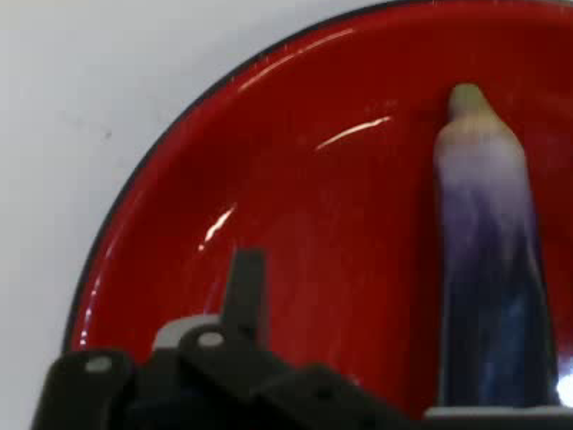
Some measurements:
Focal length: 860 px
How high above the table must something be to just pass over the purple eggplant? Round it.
It reaches 4cm.
